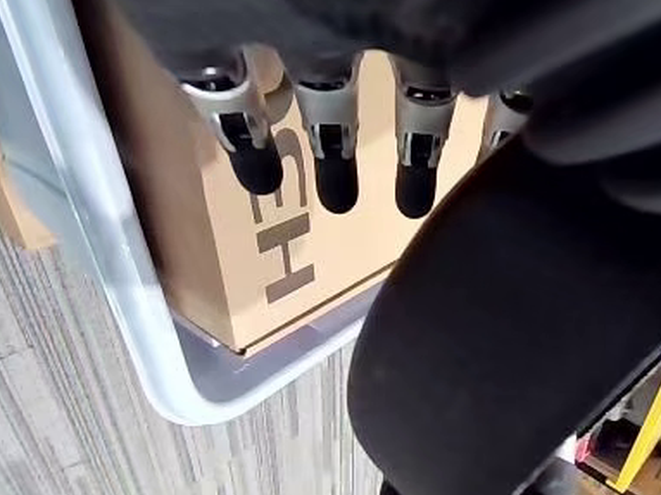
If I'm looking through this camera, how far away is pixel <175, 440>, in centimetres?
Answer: 107.7
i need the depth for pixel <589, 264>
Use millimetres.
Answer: 94
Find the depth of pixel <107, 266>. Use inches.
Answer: 11.8
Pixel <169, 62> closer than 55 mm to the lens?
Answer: no
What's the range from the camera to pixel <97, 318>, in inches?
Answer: 34.6
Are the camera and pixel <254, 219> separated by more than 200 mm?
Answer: yes
